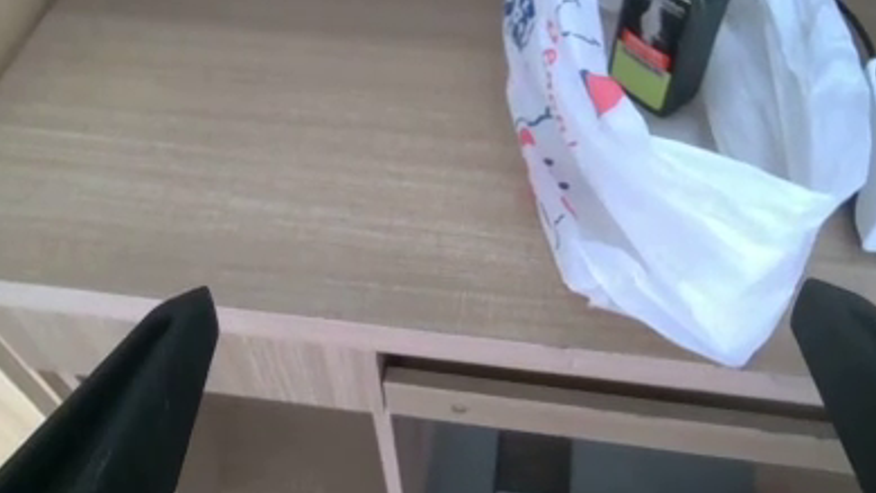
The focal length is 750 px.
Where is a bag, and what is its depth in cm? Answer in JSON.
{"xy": [681, 223], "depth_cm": 35.7}
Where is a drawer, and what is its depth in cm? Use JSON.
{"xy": [309, 374], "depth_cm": 52.8}
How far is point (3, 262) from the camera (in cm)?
45.6
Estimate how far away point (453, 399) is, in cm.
53.3
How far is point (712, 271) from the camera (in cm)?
36.1
